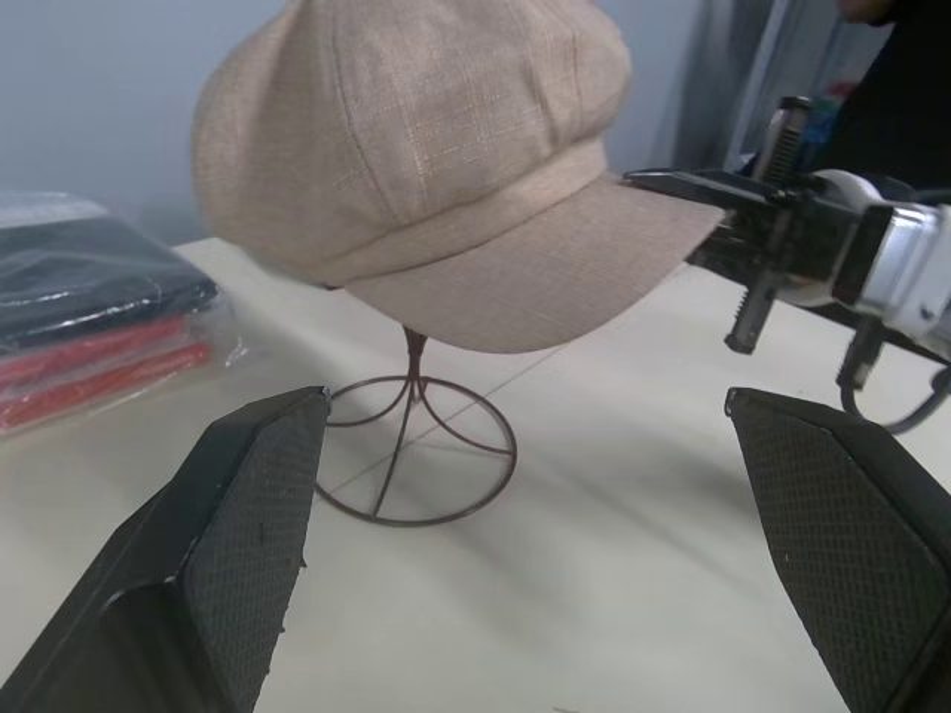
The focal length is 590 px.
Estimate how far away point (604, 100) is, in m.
0.235
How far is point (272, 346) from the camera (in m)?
0.479
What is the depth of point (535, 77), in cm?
21.3
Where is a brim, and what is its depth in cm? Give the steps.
Location: (562, 274)
Edges: (418, 330), (710, 206)
Span in the image = sqrt((710 - 418)**2 + (330 - 206)**2) = 317 px
Physical span ~ 13.0 cm
Depth = focal length * physical span / span in the image = 590 * 13.0 / 317 = 24.2 cm
